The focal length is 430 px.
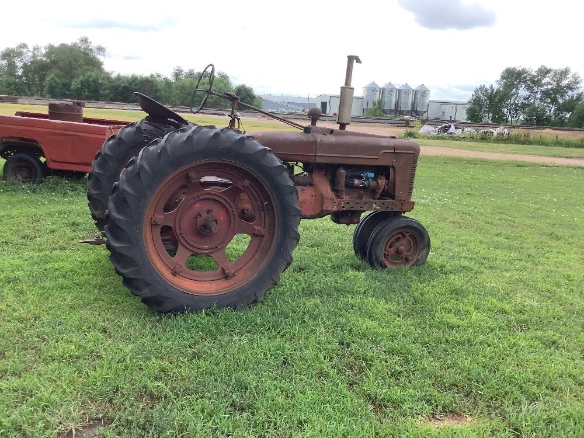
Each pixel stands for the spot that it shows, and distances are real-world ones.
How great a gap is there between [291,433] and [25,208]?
5.44 m

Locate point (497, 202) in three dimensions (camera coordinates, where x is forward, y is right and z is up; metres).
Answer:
(9.12, 4.39, 0.35)

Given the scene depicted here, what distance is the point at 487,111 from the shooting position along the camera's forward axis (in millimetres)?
66875

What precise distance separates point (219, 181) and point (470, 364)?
2214 mm

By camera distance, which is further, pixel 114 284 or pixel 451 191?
pixel 451 191

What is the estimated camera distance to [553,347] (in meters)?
3.05

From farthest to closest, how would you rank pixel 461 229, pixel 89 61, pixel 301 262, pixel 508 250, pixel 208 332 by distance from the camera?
pixel 89 61 > pixel 461 229 > pixel 508 250 > pixel 301 262 > pixel 208 332

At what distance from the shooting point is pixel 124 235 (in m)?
2.83

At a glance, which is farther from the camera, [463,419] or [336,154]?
[336,154]

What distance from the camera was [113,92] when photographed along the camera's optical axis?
2360 inches

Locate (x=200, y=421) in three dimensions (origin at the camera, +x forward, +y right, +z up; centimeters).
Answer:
(206, -44, -98)

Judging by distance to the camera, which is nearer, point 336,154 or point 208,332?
point 208,332

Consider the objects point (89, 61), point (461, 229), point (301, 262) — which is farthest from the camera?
point (89, 61)

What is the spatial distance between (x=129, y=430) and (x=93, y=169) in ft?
8.91

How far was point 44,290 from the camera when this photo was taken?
334cm

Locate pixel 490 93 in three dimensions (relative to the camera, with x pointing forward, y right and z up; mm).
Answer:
(66875, 31107, 19596)

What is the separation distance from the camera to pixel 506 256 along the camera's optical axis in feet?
17.2

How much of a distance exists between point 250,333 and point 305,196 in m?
1.58

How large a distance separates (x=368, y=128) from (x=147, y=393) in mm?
33108

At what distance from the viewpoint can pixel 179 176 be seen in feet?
10.1

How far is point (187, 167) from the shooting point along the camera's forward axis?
10.0ft

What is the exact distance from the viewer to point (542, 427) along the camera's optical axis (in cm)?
224

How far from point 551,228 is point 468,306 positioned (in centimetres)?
433
